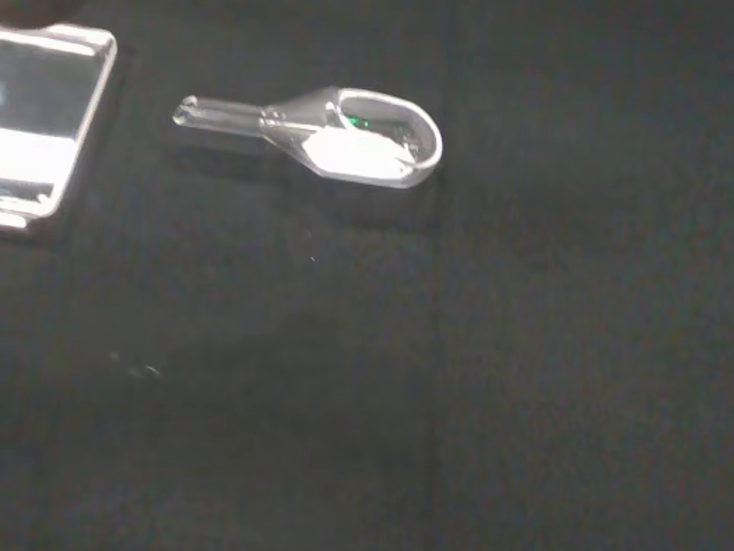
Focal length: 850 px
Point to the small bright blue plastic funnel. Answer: I'd need a view that shows the small bright blue plastic funnel, and this one doesn't.
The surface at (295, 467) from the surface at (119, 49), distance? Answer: About 0.201 meters.
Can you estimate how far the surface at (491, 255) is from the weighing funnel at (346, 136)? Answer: Straight line: 0.077 meters.
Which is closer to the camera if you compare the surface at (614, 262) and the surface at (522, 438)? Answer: The surface at (522, 438) is closest.
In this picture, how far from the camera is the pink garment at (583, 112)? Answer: I don't see any pink garment in this image.
